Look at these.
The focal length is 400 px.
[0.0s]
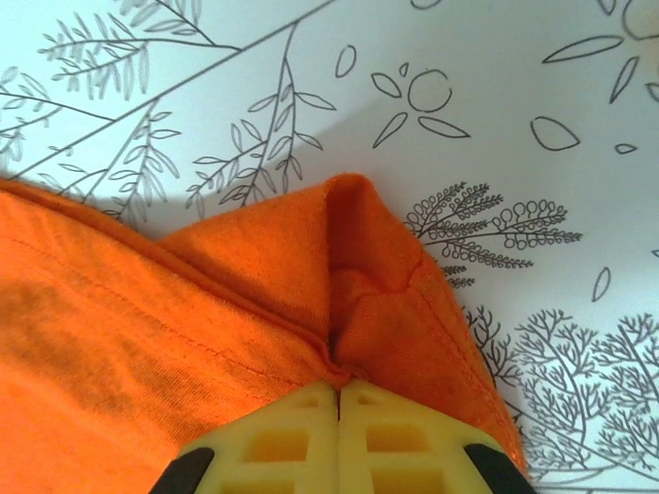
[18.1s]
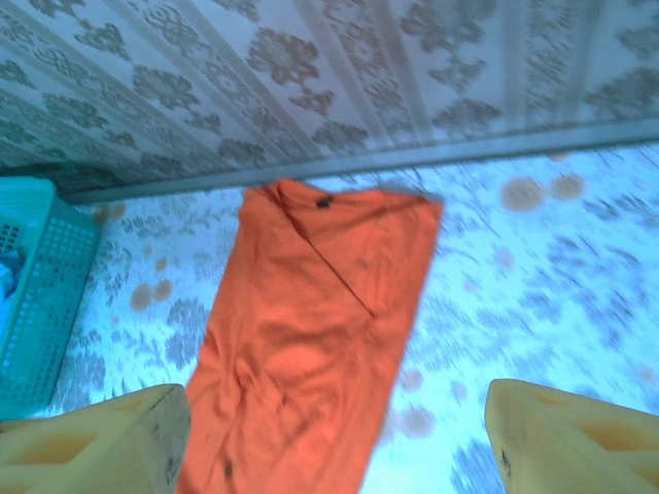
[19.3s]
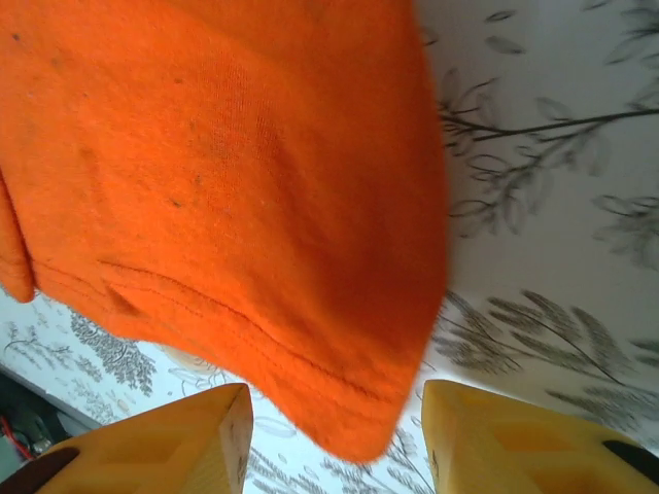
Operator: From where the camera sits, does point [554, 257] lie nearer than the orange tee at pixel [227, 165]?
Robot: Yes.
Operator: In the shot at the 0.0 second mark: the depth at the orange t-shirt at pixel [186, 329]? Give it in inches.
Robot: Approximately 4.1 in.
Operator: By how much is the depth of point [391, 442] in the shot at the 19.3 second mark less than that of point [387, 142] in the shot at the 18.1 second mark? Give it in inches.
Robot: 13.8 in.
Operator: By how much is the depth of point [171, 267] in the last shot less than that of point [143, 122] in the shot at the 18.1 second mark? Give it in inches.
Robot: 13.7 in.
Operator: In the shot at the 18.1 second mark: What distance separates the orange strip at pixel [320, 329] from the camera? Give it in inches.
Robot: Approximately 16.8 in.
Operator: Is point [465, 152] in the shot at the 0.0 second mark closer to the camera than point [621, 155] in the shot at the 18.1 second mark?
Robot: Yes.
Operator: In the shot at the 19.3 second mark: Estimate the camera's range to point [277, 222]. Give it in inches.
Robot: Approximately 3.9 in.
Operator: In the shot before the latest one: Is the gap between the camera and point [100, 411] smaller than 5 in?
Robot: Yes.
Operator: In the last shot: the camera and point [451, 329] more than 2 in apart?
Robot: Yes.
